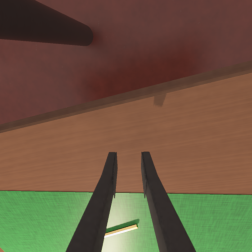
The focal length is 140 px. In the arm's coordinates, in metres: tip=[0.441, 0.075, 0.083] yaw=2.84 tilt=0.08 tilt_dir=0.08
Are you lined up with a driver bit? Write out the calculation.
Driver bit: pixel (121, 230)
Where the gripper would land: (130, 147)
Gap right in the picture ~ -0.012 m
Gap up in the picture ~ -0.134 m
Picture right, in the arm's axes = (cos(yaw), sin(yaw)) = (cos(2.84), sin(2.84)) = (-0.955, 0.297)
Picture up, in the arm's axes = (-sin(yaw), cos(yaw)) = (-0.297, -0.955)
Move = gap right * picture right + gap up * picture up = -0.012 * (-0.955, 0.297) + (-0.134) * (-0.297, -0.955) = (0.051, 0.124) m
Target = tip + move = (0.441, 0.075) + (0.051, 0.124) = (0.492, 0.199) m
Length of the move = sqrt(0.051**2 + 0.124**2) = 0.134 m
Lined up (within 0.02 m)? 0.134 >= 0.02, so no
